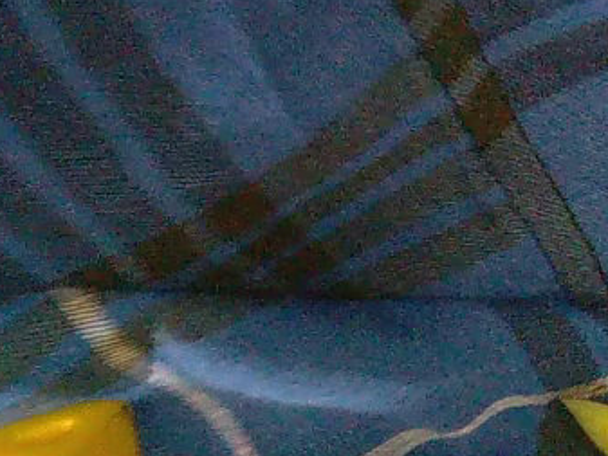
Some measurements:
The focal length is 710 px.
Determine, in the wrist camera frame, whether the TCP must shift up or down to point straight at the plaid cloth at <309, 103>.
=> Go up to aim at the plaid cloth at <309, 103>.
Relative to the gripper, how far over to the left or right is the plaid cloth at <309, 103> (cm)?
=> Approximately 0.4 cm to the left.
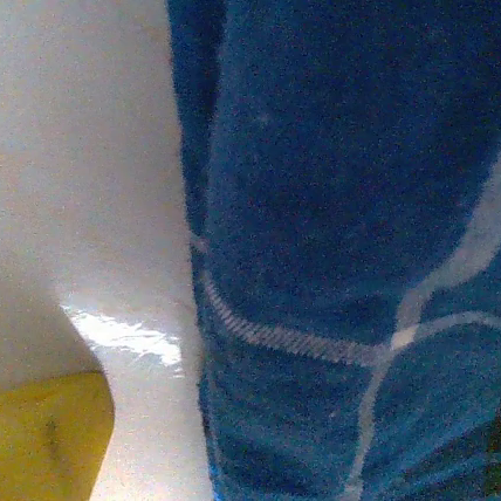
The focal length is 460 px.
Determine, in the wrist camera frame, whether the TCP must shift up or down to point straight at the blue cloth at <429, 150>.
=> Go up to aim at the blue cloth at <429, 150>.
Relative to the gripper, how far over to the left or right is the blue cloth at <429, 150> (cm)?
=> Approximately 1.7 cm to the right.
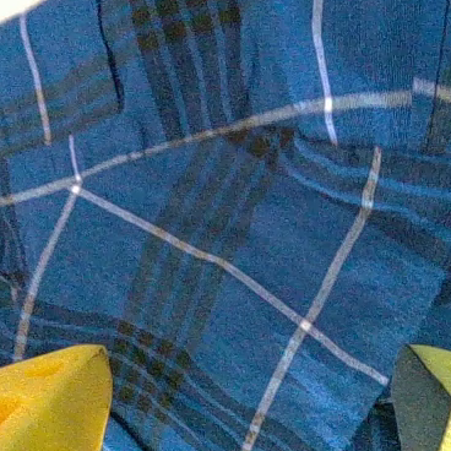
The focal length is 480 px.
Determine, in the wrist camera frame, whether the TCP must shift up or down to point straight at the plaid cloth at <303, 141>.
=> Go up to aim at the plaid cloth at <303, 141>.
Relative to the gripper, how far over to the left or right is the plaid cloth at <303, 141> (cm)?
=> Approximately 1.6 cm to the right.
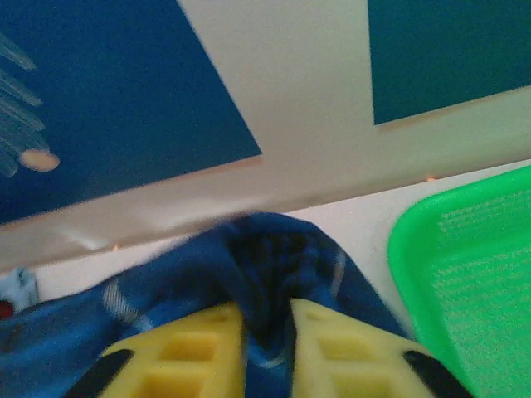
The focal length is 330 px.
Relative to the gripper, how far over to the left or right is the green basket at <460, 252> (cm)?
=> Approximately 21.8 cm to the right.
